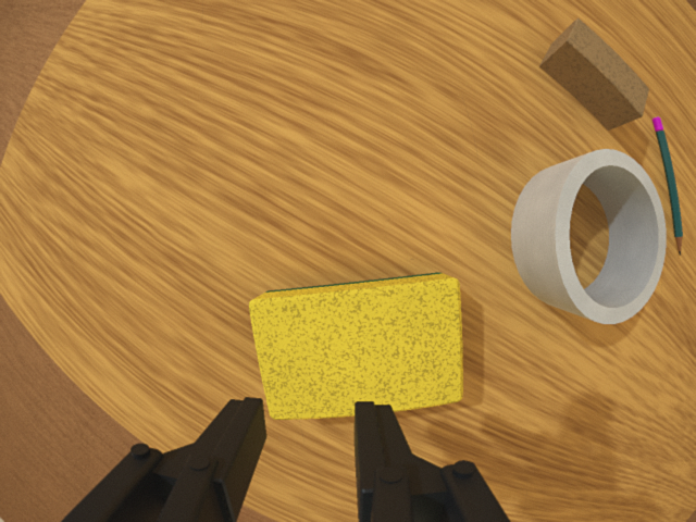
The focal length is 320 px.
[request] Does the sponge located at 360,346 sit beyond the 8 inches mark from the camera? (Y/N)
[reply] N
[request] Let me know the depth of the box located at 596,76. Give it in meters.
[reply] It's 0.137 meters away.
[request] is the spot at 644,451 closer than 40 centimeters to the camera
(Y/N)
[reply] Y
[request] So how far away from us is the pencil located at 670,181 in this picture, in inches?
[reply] It's roughly 6.5 inches from the lens.
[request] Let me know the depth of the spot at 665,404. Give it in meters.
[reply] Its depth is about 0.183 meters.
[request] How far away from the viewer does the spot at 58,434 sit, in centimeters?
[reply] Roughly 99.9 centimeters.
